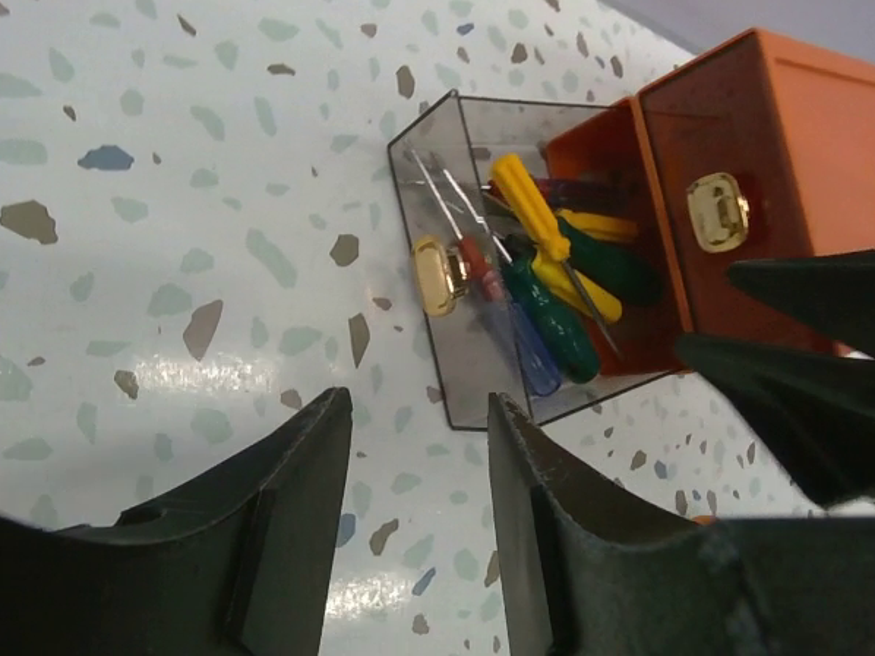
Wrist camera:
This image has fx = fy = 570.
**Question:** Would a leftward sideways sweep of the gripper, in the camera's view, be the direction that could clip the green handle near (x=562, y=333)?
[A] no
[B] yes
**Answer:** A

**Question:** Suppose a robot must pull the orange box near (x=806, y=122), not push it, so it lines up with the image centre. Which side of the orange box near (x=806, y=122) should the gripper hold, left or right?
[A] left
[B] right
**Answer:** A

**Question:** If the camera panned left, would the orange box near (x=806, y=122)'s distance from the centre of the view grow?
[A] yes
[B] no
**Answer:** A

